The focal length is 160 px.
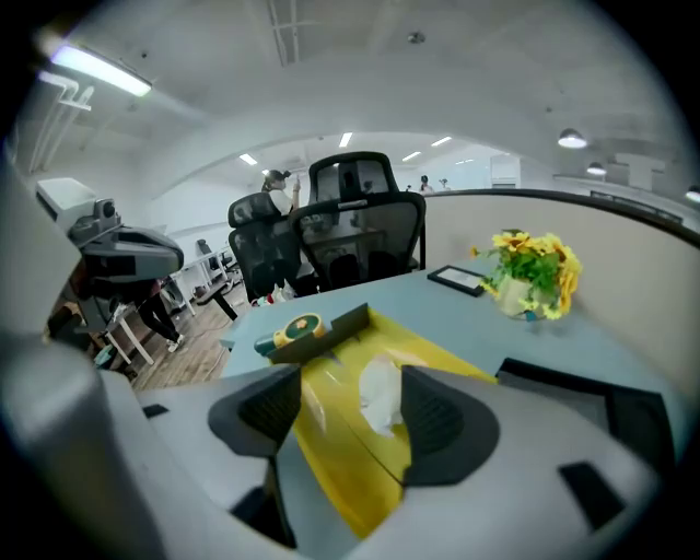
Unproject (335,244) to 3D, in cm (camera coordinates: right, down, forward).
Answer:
(-6.5, -14.4, 64.3)

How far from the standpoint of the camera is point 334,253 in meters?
0.67

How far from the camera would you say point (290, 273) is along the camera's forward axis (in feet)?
3.52

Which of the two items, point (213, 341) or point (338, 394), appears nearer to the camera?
point (338, 394)

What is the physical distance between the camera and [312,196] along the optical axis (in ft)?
1.91

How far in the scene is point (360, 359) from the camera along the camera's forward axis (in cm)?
25.0

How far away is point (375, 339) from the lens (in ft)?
0.93

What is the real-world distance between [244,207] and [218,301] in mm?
588

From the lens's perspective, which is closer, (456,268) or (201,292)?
(456,268)

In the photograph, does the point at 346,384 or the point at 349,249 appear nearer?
the point at 346,384

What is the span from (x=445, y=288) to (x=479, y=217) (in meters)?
0.36

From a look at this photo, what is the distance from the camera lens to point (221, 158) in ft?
5.47

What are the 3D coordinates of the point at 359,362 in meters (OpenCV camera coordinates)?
(0.012, 0.129, 0.244)

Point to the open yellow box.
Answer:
[339, 459]

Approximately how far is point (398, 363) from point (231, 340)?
0.83 metres

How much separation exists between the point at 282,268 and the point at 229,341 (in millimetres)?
554

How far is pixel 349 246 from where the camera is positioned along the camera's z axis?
0.65 meters

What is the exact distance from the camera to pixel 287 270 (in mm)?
1062
